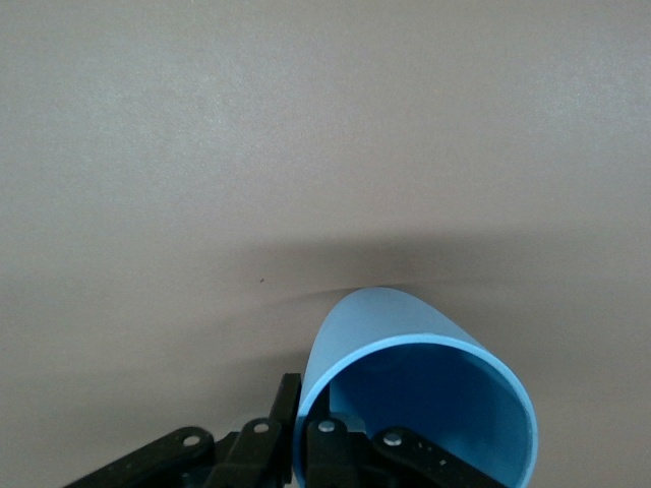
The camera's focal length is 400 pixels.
Question: Please report the distance between the lens and the blue cup located at (418, 391).
1: 384 mm
2: 718 mm
3: 110 mm
4: 206 mm
Answer: 4

Question: what's the gap in depth from the point at (342, 366) to the point at (423, 287)
1: 466 mm
2: 215 mm
3: 1012 mm
4: 99 mm
Answer: 4

Question: Need to know the nearer one: the point at (193, 205) or the point at (235, 443).
1: the point at (235, 443)
2: the point at (193, 205)
Answer: 1

Question: Camera-to-point at (346, 71) range?
1: 336 mm
2: 581 mm
3: 112 mm
4: 194 mm
Answer: 4

